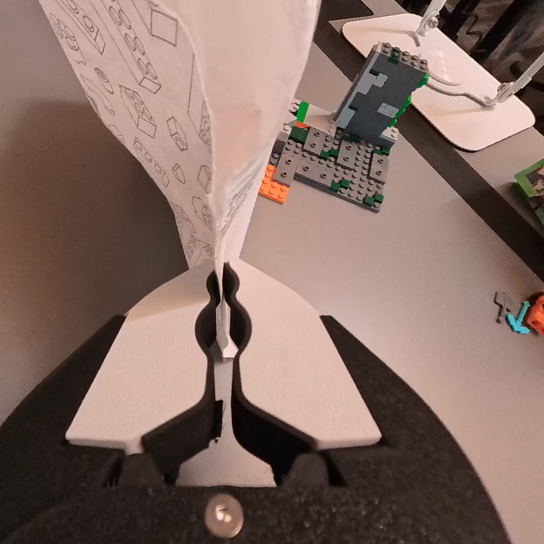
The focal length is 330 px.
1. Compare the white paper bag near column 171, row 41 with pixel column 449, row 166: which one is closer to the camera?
The white paper bag near column 171, row 41, by the look of it.
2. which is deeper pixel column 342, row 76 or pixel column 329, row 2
It would be pixel column 329, row 2.
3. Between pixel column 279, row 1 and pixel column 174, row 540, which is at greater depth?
Pixel column 279, row 1.
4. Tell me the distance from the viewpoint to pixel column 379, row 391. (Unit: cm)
About 7.7 cm from the camera.
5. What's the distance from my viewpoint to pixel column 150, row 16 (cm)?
Maybe 7.4 cm.
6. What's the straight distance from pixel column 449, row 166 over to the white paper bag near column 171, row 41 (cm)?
I get 35.9 cm.
